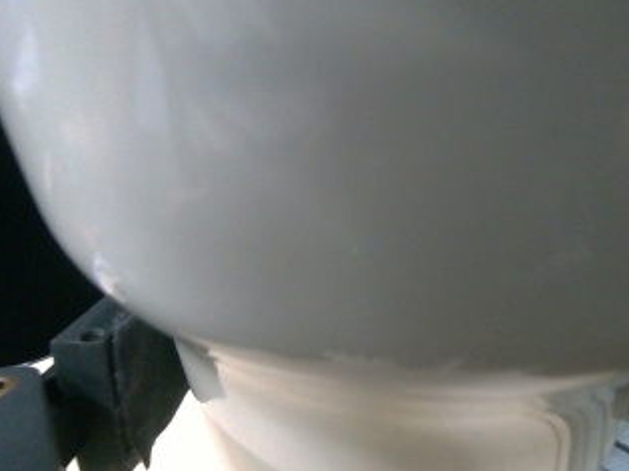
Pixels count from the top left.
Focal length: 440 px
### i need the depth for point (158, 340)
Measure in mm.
78 mm

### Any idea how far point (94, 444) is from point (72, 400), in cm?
0.8 cm

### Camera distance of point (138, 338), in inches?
2.9 in

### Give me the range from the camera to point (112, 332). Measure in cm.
6.8 cm

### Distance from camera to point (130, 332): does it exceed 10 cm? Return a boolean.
false

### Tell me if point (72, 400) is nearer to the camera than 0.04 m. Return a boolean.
false

